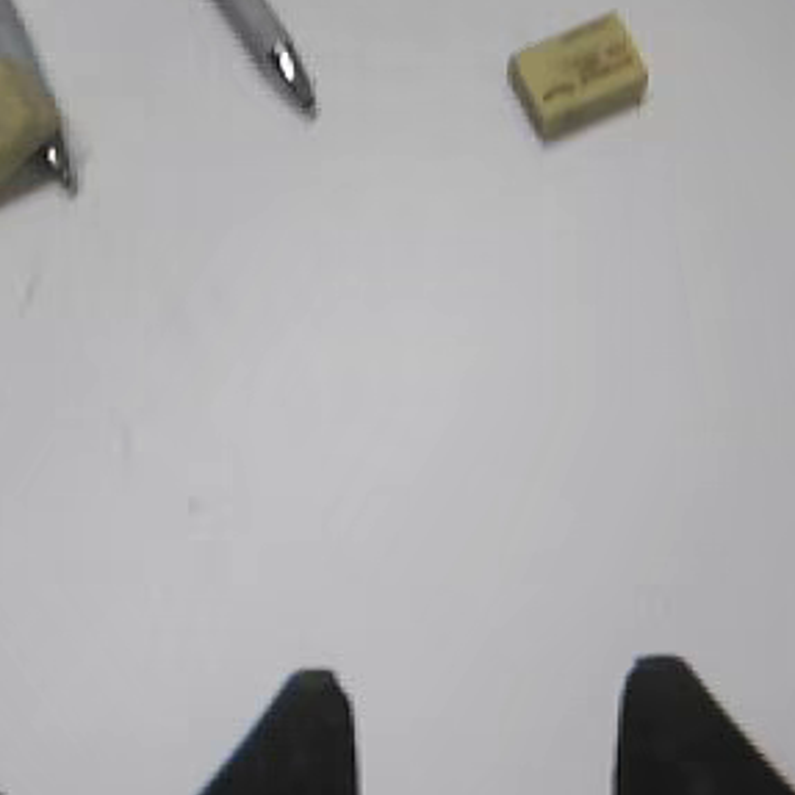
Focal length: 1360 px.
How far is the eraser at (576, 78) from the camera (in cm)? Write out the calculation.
Actual span ~ 3.4 cm
Edge pixels: (522, 102), (640, 52)
Span in pixels = sqrt((640 - 522)**2 + (102 - 52)**2) = 128 px
Distance = focal length * actual span / span in pixels = 1360 * 3.4 / 128 = 36.1 cm
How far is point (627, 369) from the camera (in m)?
0.346
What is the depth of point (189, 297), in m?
0.344
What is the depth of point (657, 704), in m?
0.108
